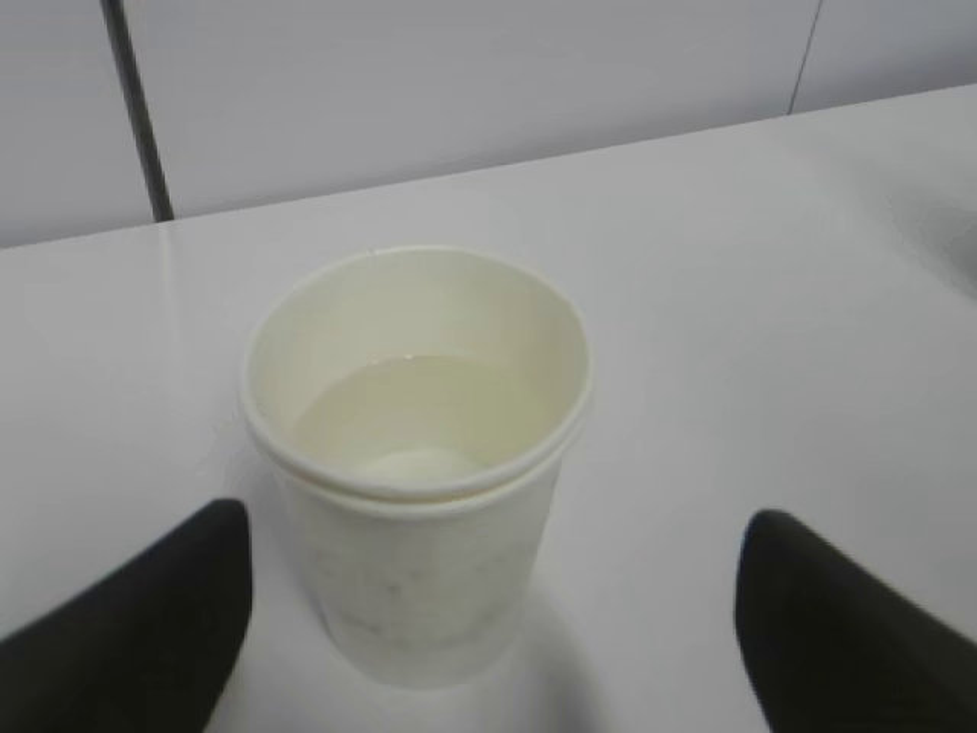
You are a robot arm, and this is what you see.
the cup near (415, 506) lateral side ... left
the cup near (415, 506) distance to camera ... 0.12 m
